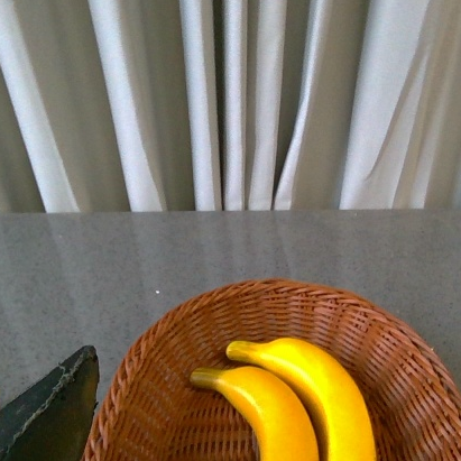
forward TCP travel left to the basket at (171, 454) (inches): 5
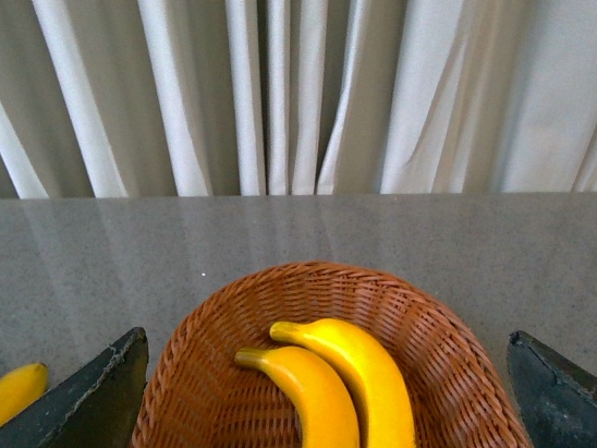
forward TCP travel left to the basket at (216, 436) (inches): 5
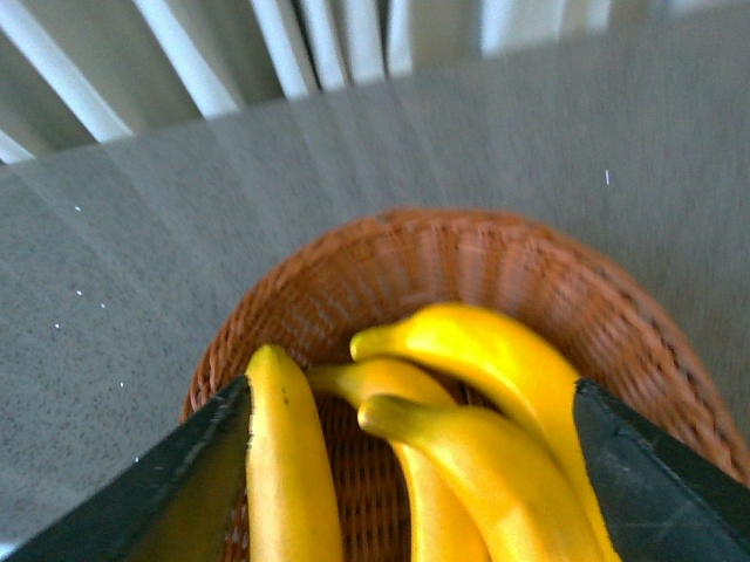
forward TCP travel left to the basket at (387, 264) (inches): 7
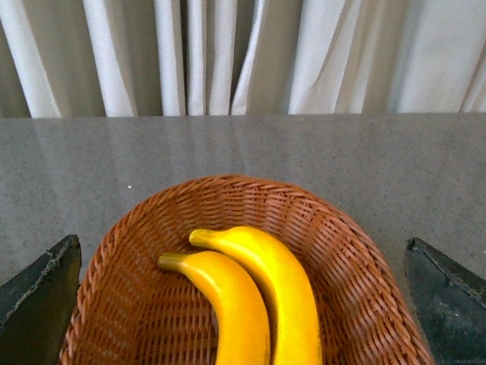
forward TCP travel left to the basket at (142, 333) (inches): 5
